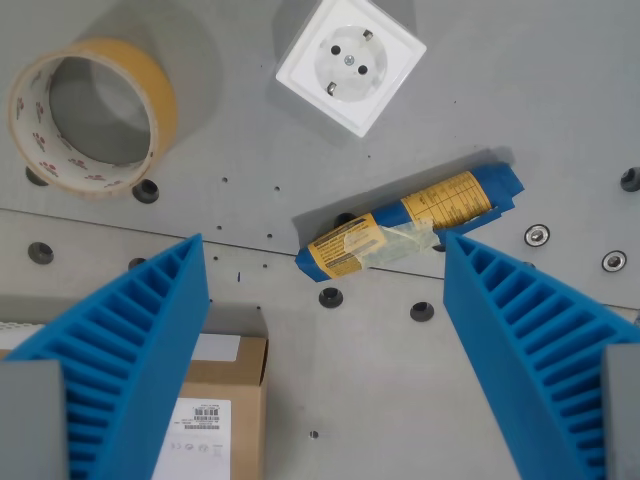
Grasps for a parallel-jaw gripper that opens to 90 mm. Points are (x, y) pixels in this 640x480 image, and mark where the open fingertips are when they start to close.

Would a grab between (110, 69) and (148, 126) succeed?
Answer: No

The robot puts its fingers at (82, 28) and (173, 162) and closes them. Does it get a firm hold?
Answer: Yes

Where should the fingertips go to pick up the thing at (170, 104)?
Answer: [[127, 147], [159, 185]]

